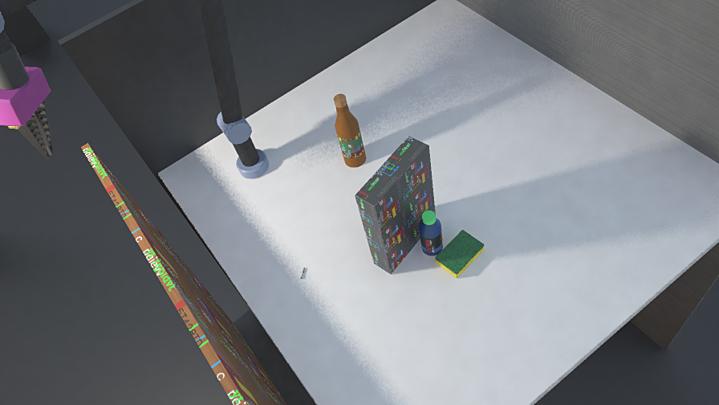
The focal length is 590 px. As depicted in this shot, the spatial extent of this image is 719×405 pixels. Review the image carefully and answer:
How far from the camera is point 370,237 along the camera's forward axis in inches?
50.86

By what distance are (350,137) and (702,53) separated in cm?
81.0

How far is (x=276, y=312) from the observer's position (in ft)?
4.496

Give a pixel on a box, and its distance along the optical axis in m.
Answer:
(396, 203), 1.227 m

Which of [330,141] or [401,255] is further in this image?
[330,141]

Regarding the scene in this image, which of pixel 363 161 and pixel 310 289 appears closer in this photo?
pixel 310 289

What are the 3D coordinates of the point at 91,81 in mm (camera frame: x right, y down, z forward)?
(-634, -286, 1397)

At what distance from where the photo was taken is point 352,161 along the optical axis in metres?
1.560

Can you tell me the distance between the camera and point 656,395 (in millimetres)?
2019

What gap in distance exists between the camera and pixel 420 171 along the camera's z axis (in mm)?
1246

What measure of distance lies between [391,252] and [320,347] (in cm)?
26.1

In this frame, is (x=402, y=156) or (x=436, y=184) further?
(x=436, y=184)

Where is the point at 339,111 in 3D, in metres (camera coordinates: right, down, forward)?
(-0.050, -0.221, 1.431)

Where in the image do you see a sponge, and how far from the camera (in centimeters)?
(459,254), 135.4 centimeters

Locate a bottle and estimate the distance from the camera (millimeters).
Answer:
[430, 234], 1316 millimeters

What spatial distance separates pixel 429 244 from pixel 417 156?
24.1 cm

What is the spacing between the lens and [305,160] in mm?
1626

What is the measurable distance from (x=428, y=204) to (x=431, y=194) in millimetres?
30

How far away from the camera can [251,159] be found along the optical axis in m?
1.578

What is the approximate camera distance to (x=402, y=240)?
52.78 inches
